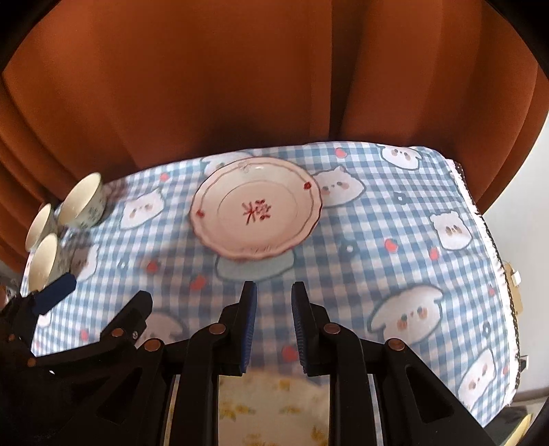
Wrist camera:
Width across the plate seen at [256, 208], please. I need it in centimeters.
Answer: 17 centimeters
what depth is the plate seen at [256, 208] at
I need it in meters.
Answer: 0.30 meters
